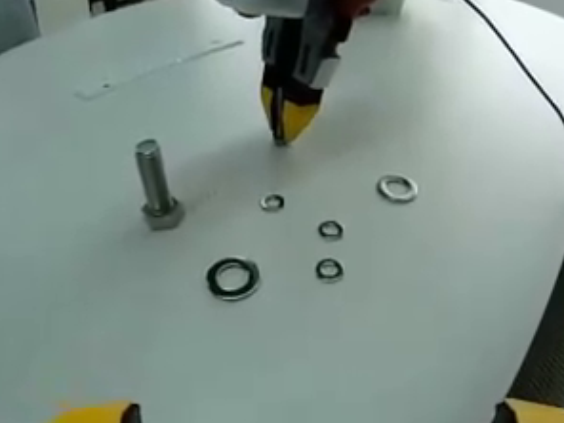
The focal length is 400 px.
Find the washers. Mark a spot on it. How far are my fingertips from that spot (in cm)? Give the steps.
Where the fingertips would meet: pixel (318, 422), depth ≈ 11.6 cm
Washers: pixel (231, 275), depth ≈ 26.1 cm
Forward = object depth − fingertip depth = 26.1 − 11.6 = 14.5 cm
Right of the fingertips ≈ -5.3 cm
Down from the fingertips ≈ -3.1 cm
Straight-line distance = √(forward² + right² + down²) = √(14.5² + (-5.3)² + (-3.1)²) = 15.7 cm
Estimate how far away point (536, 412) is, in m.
0.09
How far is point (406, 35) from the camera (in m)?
0.72
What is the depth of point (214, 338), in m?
0.23
